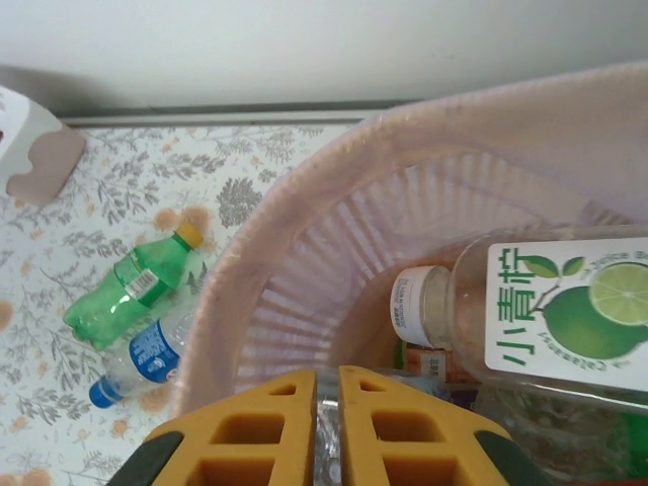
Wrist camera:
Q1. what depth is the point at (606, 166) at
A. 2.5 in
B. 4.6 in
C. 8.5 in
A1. B. 4.6 in

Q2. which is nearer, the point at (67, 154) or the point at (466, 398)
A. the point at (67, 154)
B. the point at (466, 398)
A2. B. the point at (466, 398)

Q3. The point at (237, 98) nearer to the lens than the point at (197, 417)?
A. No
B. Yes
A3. A. No

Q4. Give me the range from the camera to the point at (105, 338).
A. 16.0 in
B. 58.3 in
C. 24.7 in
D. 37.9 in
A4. A. 16.0 in

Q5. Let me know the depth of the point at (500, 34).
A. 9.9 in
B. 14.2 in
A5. B. 14.2 in

